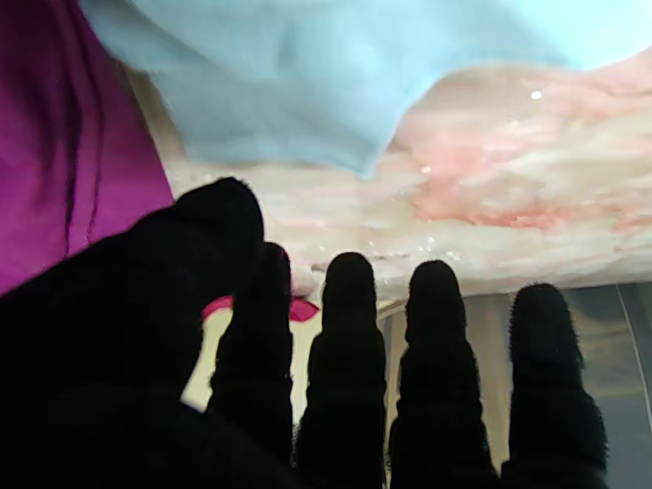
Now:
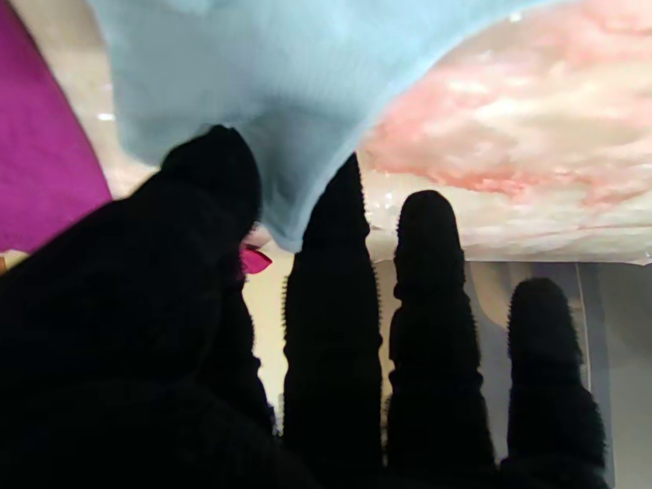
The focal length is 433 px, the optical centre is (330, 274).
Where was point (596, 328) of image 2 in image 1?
[646, 347]
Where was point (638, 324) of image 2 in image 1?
out of view
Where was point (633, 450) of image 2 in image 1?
out of view
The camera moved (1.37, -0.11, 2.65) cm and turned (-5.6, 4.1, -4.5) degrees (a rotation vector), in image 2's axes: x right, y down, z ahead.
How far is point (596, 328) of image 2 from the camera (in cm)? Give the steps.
In image 1: (646, 347)
Lens distortion: small
Corrected for the turn = (646, 347) rotated by (5.6, -4.1, 4.5) degrees = (592, 324)
Parallax in x = 592 - 596 = -4 px, too small to triangulate
Depth ~ 52.1 cm
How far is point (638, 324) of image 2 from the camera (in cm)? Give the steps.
In image 1: out of view, so can't triangulate
Depth ~ 51.7 cm
